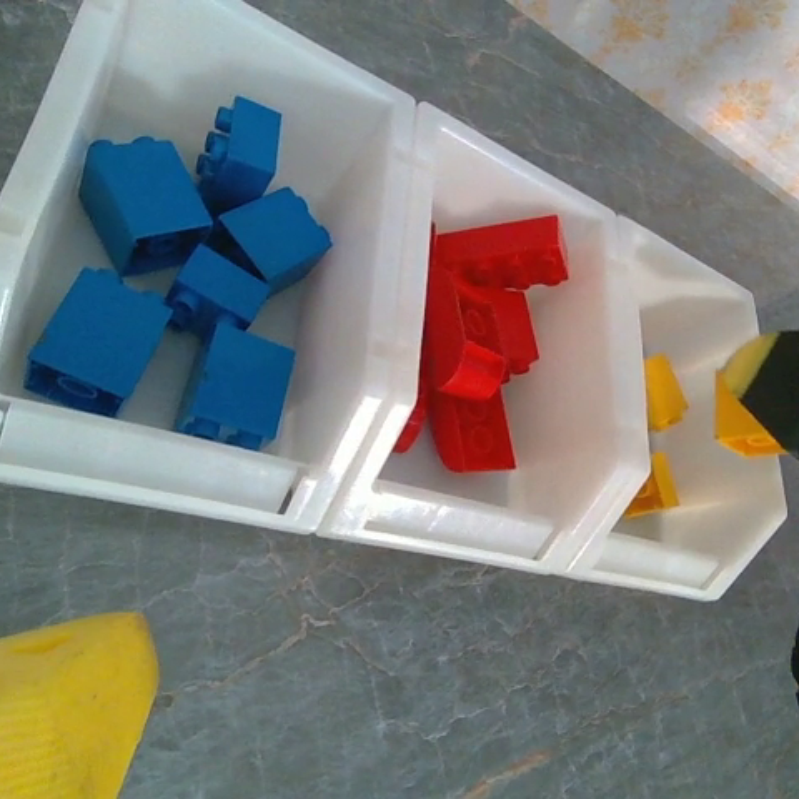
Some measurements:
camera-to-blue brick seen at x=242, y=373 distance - 24.4 centimeters
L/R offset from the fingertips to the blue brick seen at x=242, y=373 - left by 8.5 centimeters
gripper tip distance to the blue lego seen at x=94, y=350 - 18.1 centimeters
